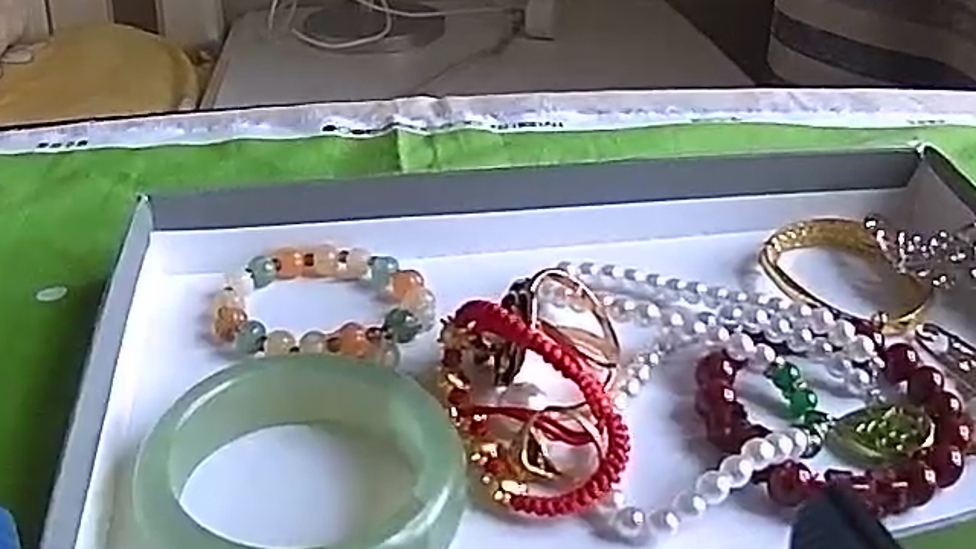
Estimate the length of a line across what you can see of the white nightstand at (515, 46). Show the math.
Real size: about 50.9 cm
Opposite edges: (220, 58), (704, 39)
Size in pixels = sqrt((704 - 220)^2 + (58 - 39)^2) = 484 px
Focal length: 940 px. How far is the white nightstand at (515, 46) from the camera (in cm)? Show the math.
Distance = focal length * real size / size in pixels = 940 * 50.9 / 484 = 98.9 cm
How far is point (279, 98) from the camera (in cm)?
82.7
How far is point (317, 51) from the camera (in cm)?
93.7
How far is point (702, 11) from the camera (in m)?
1.112
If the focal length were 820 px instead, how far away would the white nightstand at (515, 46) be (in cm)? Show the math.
Distance = focal length * real size / size in pixels = 820 * 50.9 / 484 = 86.2 cm
